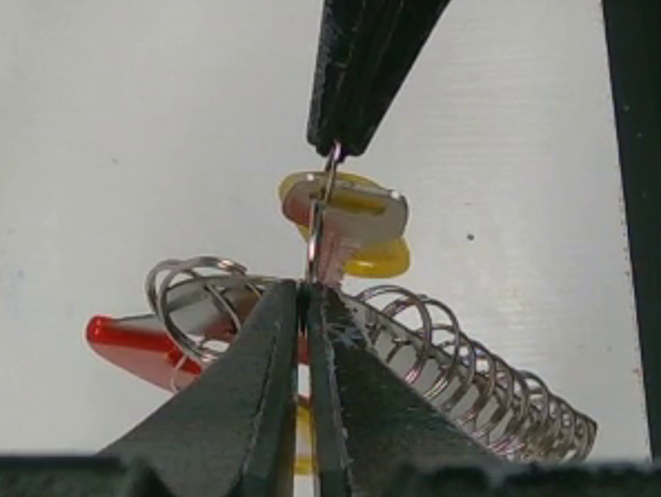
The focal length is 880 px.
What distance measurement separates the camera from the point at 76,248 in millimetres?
450

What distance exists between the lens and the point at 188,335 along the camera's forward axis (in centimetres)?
16.7

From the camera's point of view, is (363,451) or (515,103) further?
(515,103)

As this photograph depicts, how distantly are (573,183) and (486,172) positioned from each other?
41 mm

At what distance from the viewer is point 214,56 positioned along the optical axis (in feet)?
1.604

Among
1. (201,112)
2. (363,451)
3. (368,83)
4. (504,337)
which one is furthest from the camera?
(201,112)

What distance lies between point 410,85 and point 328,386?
0.374 m

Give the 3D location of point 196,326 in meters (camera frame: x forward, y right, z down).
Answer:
(0.167, -0.025, 0.015)

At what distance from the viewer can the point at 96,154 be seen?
0.473 meters

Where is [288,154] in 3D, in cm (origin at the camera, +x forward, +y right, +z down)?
(45.2, -2.2, -4.9)

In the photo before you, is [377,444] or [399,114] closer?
[377,444]

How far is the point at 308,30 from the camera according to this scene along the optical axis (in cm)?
48.6

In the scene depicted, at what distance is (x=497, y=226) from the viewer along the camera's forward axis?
0.417 m

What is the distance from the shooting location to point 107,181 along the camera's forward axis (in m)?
0.465

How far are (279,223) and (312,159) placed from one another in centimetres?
3.9

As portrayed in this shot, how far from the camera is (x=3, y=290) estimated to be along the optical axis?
1.467 feet

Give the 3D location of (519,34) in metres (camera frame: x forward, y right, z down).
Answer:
(0.460, 0.100, -0.114)

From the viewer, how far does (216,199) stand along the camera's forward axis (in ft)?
1.472

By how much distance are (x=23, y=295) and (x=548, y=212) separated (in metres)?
0.265

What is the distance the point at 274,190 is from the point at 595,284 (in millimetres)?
162

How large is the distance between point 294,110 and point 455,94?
85 mm

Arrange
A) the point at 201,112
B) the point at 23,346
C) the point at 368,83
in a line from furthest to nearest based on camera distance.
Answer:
the point at 201,112, the point at 23,346, the point at 368,83
